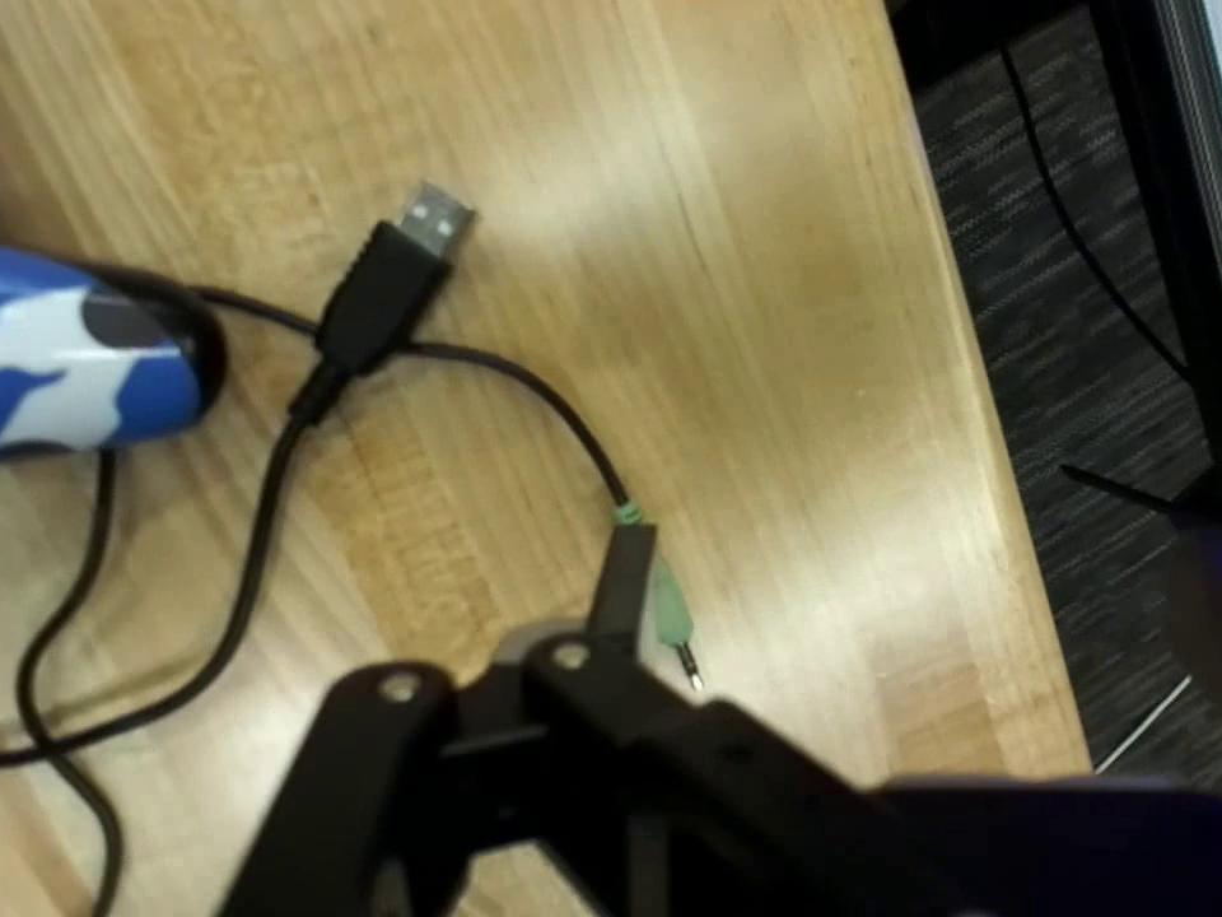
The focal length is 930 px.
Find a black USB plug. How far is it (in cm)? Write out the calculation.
Position in the image: (383, 294)
Endpoints: (303, 422), (448, 195)
Span in the image = sqrt((448 - 303)**2 + (422 - 195)**2) = 269 px
Physical span ~ 5.6 cm
Distance = focal length * physical span / span in the image = 930 * 5.6 / 269 = 19.4 cm
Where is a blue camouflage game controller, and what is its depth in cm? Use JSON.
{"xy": [73, 358], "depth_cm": 15.9}
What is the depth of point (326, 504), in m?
0.208
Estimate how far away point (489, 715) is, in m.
0.110
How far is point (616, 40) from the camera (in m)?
0.203
